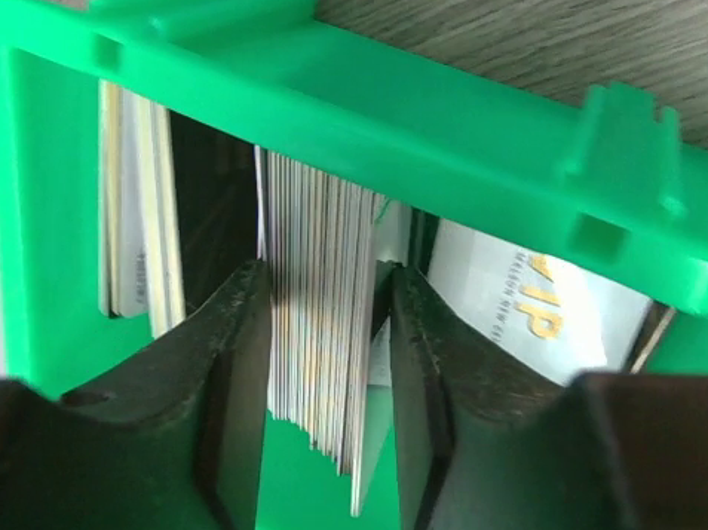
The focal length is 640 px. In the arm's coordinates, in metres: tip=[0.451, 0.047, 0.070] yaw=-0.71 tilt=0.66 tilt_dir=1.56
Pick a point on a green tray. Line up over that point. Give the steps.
Green tray: pixel (563, 178)
Where the gripper would land: (327, 275)
Error right in the image: about 0.051 m
Error up in the image: about 0.040 m
Image right, in the arm's axes = (cos(yaw), sin(yaw)) = (cos(-0.71), sin(-0.71)) = (0.758, -0.652)
Image up, in the arm's axes = (-sin(yaw), cos(yaw)) = (0.652, 0.758)
Move = error right * image right + error up * image up = 0.051 * (0.758, -0.652) + 0.040 * (0.652, 0.758) = (0.065, -0.003) m
Goal = tip + move = (0.451, 0.047) + (0.065, -0.003) = (0.516, 0.044) m
Distance to move = sqrt(0.065^2 + (-0.003)^2) = 0.065 m
Lined up before moving (within 0.02 m)? 0.065 >= 0.02, so no
